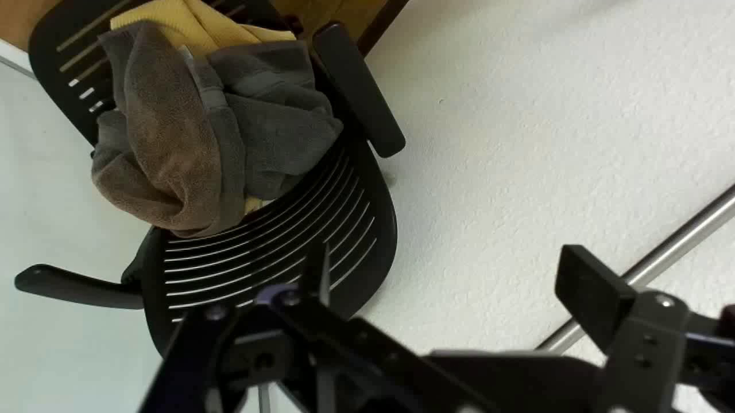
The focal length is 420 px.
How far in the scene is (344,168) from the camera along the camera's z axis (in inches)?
28.41

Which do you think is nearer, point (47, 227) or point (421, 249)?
point (421, 249)

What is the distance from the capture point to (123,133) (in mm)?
745

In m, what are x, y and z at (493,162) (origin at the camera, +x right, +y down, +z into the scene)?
(0.199, -0.072, 0.664)

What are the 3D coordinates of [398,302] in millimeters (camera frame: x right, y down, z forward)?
(52, 156, 697)

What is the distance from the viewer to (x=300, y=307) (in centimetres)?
11.2

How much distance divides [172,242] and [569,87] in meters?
0.742

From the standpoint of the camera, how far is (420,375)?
3.15 inches

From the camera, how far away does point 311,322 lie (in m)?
0.105

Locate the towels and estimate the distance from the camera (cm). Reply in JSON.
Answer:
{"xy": [218, 126], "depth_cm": 66.7}

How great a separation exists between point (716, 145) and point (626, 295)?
0.446 meters

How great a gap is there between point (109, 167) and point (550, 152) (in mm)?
699

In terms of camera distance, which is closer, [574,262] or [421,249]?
[574,262]

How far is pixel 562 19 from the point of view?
0.678 meters

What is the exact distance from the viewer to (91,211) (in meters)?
1.427

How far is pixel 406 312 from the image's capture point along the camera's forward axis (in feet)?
2.213

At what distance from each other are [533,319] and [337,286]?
28.5 cm

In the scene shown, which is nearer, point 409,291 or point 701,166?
point 701,166
